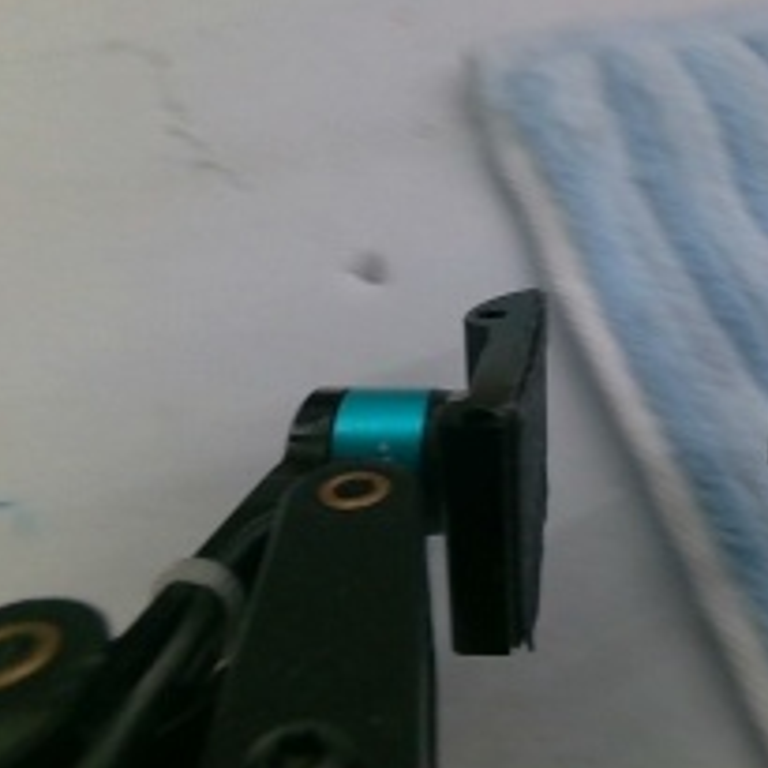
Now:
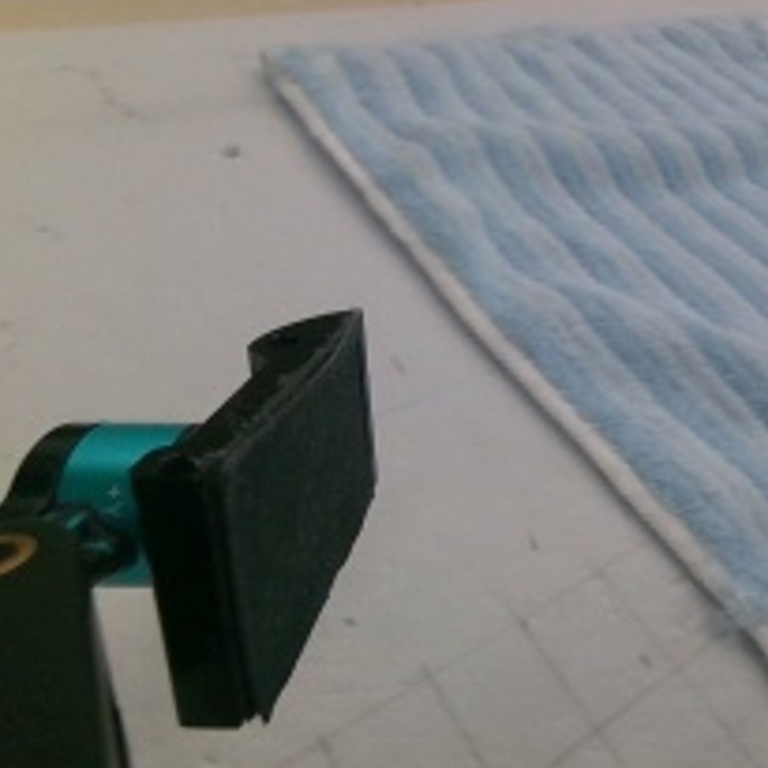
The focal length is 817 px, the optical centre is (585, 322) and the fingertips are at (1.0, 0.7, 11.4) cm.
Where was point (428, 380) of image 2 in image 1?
out of view
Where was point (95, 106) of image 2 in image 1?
[153, 145]
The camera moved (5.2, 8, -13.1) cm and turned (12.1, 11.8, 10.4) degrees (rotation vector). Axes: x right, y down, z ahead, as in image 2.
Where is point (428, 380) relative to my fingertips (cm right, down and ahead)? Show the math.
Match in image 1: out of view, so can't triangulate
Depth ≈ 19.4 cm
Right of the camera = (x - centre x) · depth / focal length = (428 - 585) · 19.4 / 817 = -3.7 cm
Down from the camera = (y - centre y) · depth / focal length = (380 - 322) · 19.4 / 817 = 1.4 cm
Offset = (right, down, depth) - fingertips = (-3.7, 1.4, 19.4) - (1.0, 0.7, 11.4) = (-4.7, 0.7, 8.0) cm
Would the fingertips close on that exact spot? no
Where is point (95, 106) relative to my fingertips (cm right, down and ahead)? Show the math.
Match in image 1: (153, 145)
Lens distortion: small
Without the rotation = (153, 145) rotated by (-12.1, -11.8, -10.4) degrees = (-97, 415)
Shift in y = 415 - 106 = 309 px
Pixels from centre = 415 - 322 = 93 px
Depth = (focal length · move down - pixels from centre · move ahead) / shift = (817 · 8 - 93 · (-13.1)) / 309 = (6536 - (-1218.3)) / 309 = 7754.3 / 309 = 25.1 cm
Right of the camera ≈ -15.2 cm
Down from the camera ≈ -6.7 cm
Offset = (right, down, depth) - fingertips = (-15.2, -6.7, 25.1) - (1.0, 0.7, 11.4) = (-16.2, -7.4, 13.7) cm
Would the fingertips close on that exact spot? no
